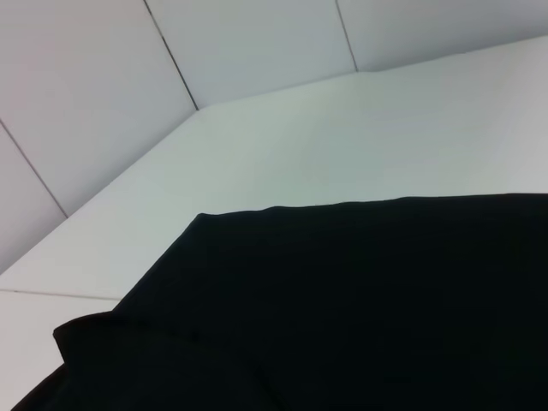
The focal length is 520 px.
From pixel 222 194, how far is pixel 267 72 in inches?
15.31

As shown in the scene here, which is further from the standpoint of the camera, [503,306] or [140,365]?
[140,365]

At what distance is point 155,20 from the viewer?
3.504 ft

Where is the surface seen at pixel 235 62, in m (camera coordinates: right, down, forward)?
(-0.087, -0.292, 1.046)

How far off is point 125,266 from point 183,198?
0.156m

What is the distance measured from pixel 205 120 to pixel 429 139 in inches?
22.46

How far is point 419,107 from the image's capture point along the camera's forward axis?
0.728 meters

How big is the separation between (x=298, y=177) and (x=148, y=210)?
25.3 cm

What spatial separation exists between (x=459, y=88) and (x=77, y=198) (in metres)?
0.670

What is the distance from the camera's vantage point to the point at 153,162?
99.0cm

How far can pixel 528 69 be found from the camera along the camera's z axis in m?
0.696

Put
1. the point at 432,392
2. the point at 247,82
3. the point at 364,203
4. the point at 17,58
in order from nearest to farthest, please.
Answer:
the point at 432,392 → the point at 364,203 → the point at 17,58 → the point at 247,82

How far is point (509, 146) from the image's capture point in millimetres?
553

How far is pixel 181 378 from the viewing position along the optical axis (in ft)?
1.424

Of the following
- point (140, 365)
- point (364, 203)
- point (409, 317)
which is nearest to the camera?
point (409, 317)

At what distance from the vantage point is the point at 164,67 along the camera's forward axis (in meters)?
1.099

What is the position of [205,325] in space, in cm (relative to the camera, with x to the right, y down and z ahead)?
(-6.8, 11.1, 48.6)

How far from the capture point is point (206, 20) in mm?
1011

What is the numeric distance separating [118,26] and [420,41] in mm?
564

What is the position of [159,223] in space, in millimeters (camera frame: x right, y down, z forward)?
(-169, 23, 737)

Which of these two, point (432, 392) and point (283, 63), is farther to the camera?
point (283, 63)

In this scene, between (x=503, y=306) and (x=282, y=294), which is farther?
(x=282, y=294)

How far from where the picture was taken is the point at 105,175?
3.257ft
